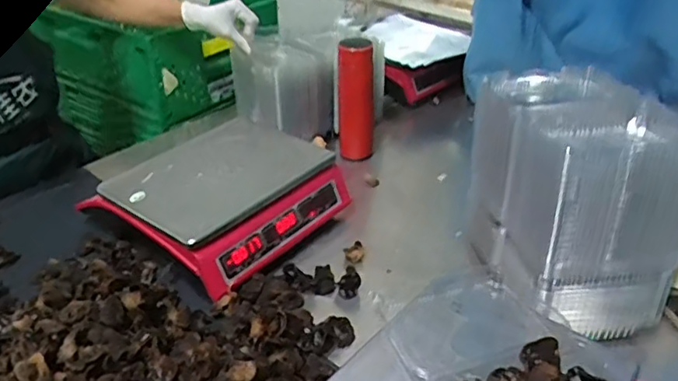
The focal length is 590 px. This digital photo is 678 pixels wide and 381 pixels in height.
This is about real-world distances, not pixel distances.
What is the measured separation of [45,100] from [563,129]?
0.894 meters

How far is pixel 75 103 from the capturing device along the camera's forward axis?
1.609 m

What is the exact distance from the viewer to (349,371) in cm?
57.8

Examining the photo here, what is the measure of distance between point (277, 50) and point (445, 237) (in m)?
0.510

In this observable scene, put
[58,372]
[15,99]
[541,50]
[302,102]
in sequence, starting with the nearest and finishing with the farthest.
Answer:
[58,372] < [15,99] < [302,102] < [541,50]

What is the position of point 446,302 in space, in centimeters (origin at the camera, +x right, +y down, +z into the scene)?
(11.8, 12.3, 65.1)

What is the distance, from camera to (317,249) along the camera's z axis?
2.918 ft

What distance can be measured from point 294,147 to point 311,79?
11.49 inches

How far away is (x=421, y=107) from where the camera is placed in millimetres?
1590

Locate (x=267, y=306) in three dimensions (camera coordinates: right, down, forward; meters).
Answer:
(-0.095, 0.155, 0.788)

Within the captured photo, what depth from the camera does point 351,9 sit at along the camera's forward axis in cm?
201.5

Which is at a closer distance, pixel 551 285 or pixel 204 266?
pixel 551 285

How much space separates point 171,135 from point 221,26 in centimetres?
31.1

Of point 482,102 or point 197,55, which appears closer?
point 482,102

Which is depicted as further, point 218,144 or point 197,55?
point 197,55

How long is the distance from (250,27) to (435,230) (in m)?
0.528

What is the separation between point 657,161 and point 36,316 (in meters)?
0.708

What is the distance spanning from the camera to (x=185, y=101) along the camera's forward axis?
1.384m

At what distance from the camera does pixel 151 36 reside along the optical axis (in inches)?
50.60

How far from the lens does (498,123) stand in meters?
0.898

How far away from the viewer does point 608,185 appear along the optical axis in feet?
2.013

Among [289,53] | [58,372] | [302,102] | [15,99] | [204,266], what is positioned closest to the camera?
[58,372]

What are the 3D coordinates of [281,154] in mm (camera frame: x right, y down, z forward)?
(-89, -57, 927)
